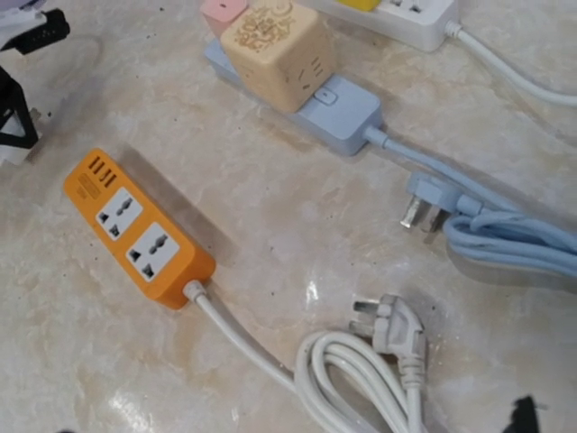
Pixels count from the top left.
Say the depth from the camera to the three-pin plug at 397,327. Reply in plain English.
The three-pin plug at 397,327 lies at roughly 0.252 m from the camera.
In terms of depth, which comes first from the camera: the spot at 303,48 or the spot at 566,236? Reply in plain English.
Measured from the camera, the closer of the spot at 303,48 and the spot at 566,236 is the spot at 566,236.
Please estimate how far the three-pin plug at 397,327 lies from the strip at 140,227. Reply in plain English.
In the real scene, the three-pin plug at 397,327 and the strip at 140,227 are separated by 0.195 m, point to point.
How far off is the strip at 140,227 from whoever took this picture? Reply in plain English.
The estimated depth of the strip at 140,227 from the camera is 0.331 m.
